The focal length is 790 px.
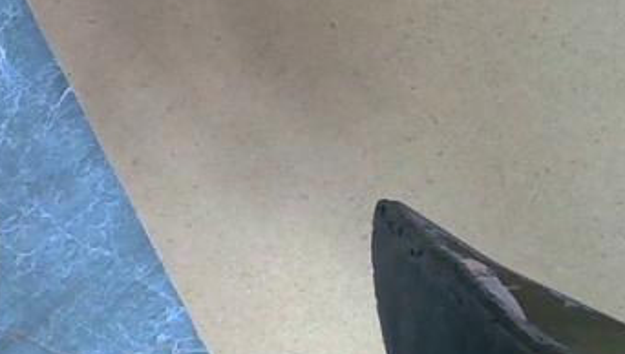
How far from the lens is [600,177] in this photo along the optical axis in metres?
0.180

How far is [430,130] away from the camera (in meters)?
0.179

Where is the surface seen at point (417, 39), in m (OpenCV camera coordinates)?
(0.021, -0.029, 0.170)

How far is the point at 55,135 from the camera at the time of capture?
19.7 centimetres

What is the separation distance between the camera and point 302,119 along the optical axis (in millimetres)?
182

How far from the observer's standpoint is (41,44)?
0.607ft

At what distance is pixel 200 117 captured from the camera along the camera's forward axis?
184 millimetres

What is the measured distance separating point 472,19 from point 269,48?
4.3 cm

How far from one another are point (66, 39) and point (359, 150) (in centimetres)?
7.3

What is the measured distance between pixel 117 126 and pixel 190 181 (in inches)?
0.88

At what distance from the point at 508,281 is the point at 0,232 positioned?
0.155 m

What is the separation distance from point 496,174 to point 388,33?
0.131 feet

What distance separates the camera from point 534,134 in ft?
0.580

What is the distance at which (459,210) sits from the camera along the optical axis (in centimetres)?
18.8

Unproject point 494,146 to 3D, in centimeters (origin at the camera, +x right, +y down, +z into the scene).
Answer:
(3.8, -0.7, 17.9)

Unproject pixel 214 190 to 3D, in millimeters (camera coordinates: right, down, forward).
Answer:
(-24, 3, 193)

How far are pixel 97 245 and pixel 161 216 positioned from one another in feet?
0.084

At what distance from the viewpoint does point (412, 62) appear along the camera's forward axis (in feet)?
0.566
